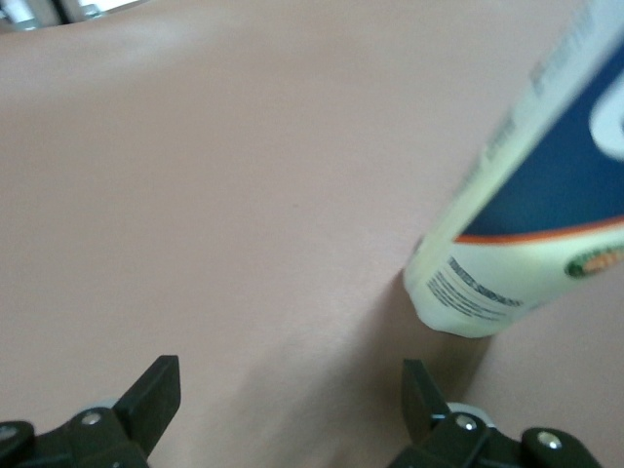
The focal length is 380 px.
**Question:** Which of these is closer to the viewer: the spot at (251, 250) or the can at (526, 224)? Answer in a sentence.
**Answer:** Comparing the spot at (251, 250) and the can at (526, 224), the smaller distance from the camera belongs to the can at (526, 224).

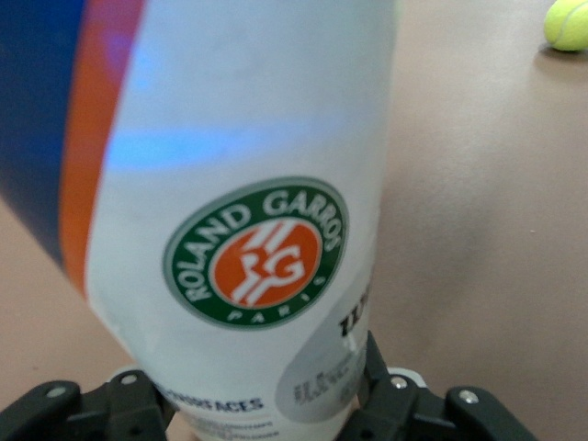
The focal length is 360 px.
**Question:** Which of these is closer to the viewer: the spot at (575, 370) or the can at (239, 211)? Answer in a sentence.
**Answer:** Comparing the spot at (575, 370) and the can at (239, 211), the smaller distance from the camera belongs to the can at (239, 211).

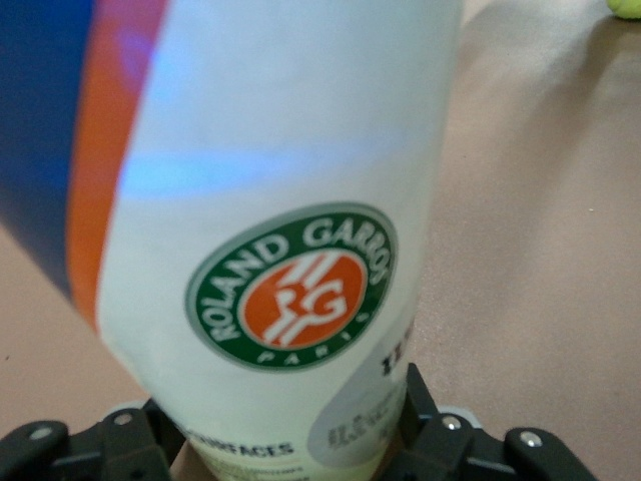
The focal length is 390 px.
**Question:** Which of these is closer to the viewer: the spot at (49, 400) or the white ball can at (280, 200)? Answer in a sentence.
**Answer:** Comparing the spot at (49, 400) and the white ball can at (280, 200), the smaller distance from the camera belongs to the white ball can at (280, 200).

